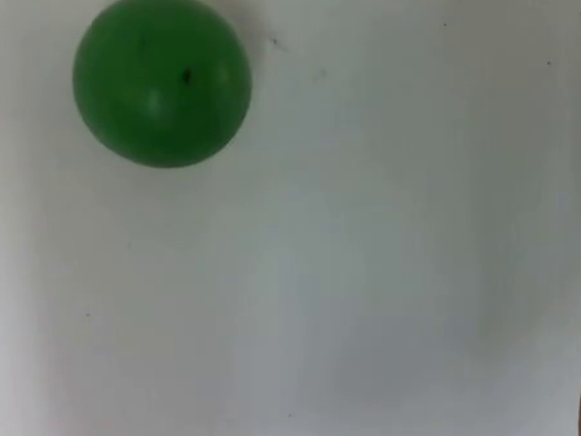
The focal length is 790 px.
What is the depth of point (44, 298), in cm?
21.9
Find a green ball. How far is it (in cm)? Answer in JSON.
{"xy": [162, 80], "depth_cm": 19.1}
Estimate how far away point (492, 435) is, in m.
0.311
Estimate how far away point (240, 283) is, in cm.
24.7
